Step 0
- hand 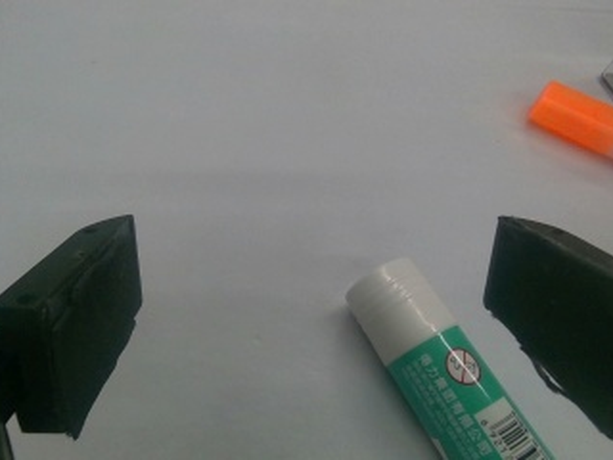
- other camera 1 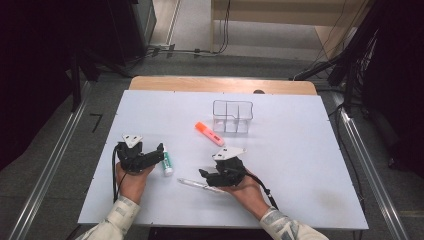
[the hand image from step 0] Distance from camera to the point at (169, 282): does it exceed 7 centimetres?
Yes.
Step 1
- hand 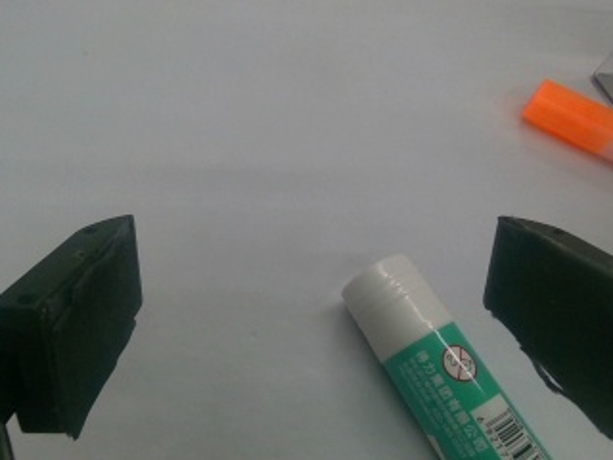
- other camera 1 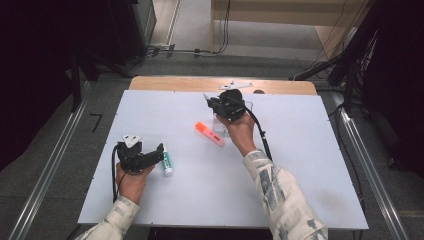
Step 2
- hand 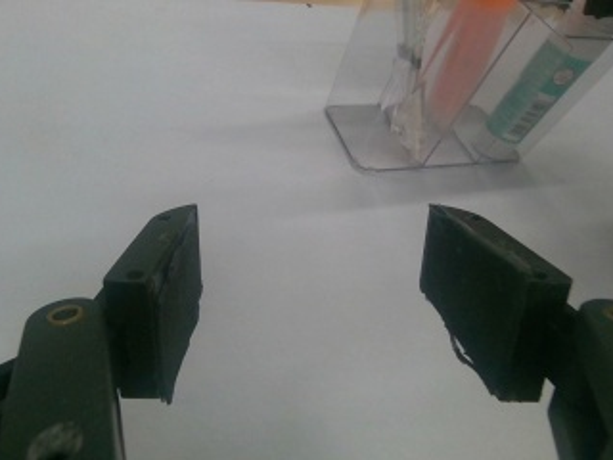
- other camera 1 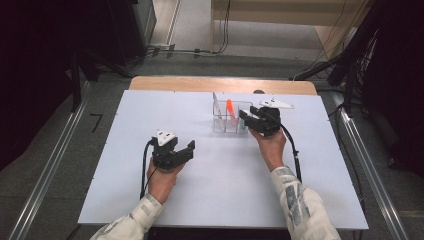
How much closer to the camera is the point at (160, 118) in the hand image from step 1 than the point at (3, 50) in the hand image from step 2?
3.6 centimetres.
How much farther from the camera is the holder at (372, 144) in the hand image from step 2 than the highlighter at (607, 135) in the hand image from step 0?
4.5 centimetres.
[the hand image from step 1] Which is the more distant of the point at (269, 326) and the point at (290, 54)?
The point at (290, 54).
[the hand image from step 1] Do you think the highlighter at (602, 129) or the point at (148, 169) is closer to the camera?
The point at (148, 169).
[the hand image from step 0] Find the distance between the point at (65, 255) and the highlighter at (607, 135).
23.6 centimetres.
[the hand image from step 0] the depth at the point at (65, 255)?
7.4 centimetres.
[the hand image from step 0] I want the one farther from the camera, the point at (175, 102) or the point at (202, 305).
The point at (175, 102).
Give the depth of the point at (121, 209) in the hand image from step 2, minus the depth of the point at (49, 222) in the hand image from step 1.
3.4 centimetres.
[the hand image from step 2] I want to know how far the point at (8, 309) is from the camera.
14.2 centimetres.
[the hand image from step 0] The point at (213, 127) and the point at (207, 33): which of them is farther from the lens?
The point at (207, 33).
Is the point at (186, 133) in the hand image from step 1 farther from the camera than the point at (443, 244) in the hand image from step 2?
Yes.
